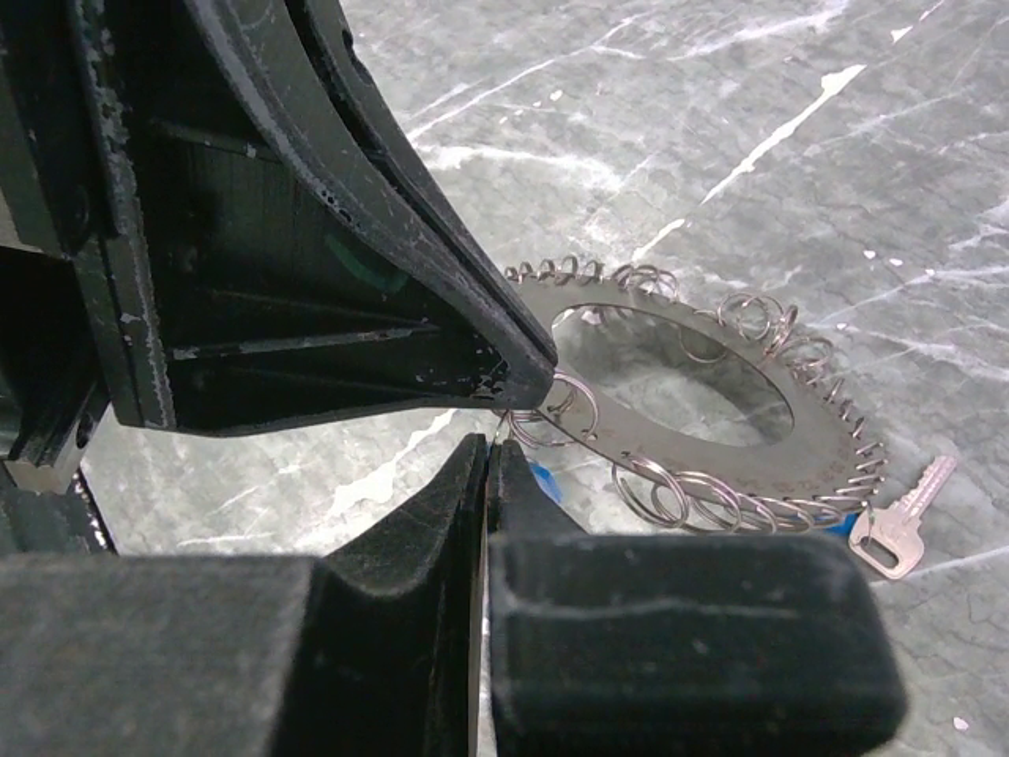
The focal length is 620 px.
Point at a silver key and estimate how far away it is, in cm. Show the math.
Location: (896, 532)
Edges: (870, 564), (949, 458)
Apparent size = √((949 − 870)² + (564 − 458)²) = 132 px
Real size ≈ 5.1 cm
Distance = focal length × real size / apparent size = 620 × 5.1 / 132 = 24.0 cm
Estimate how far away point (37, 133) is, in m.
0.07
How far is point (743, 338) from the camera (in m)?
0.26
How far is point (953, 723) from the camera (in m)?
0.21
